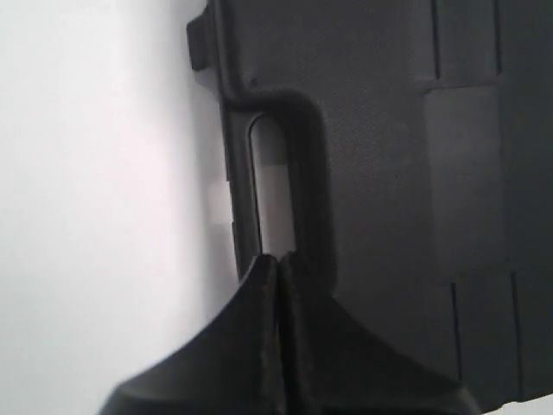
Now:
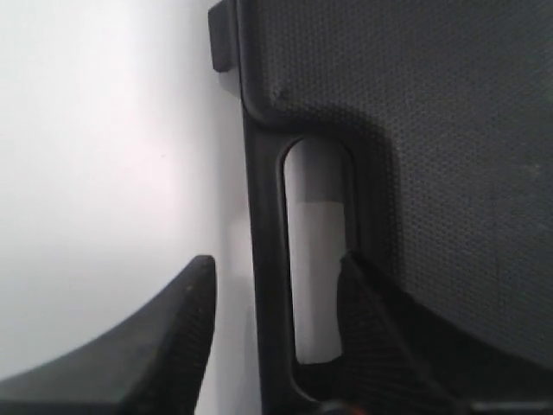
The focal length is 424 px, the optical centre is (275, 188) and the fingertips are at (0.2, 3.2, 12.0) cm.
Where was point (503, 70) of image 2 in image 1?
[384, 61]
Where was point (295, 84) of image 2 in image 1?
[260, 73]
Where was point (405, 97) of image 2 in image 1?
[328, 80]
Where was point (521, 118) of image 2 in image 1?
[395, 92]
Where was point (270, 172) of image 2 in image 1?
[242, 141]
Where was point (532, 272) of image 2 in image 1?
[405, 190]
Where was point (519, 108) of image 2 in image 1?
[395, 85]
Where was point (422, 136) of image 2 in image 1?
[338, 107]
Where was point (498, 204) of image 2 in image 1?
[383, 149]
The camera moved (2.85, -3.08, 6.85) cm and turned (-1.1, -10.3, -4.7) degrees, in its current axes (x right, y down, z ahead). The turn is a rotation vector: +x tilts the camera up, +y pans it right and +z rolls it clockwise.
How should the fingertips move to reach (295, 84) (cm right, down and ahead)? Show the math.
Match in image 1: (260, 73)
Lens distortion: small
Without the rotation = (260, 73) rotated by (1.1, 10.3, 4.7) degrees = (347, 65)
Disparity in x = 347 - 295 = 52 px
Pixels from centre = 347 - 275 = 72 px
Depth = (focal length * move right - pixels from centre * move ahead) / disparity = (424 * 2.85 - 72 * 6.85) / 52 = (1208.4 - 493.2) / 52 = 715.2 / 52 = 13.8 cm
Right of the camera = (x - centre x) * depth / focal length = (295 - 275) * 13.8 / 424 = 0.7 cm
Down from the camera = (y - centre y) * depth / focal length = (84 - 188) * 13.8 / 424 = -3.4 cm
Offset = (right, down, depth) - fingertips = (0.7, -3.4, 13.8) - (0.2, 3.2, 12.0) = (0.5, -6.6, 1.8) cm
Would the fingertips close on that exact spot? no
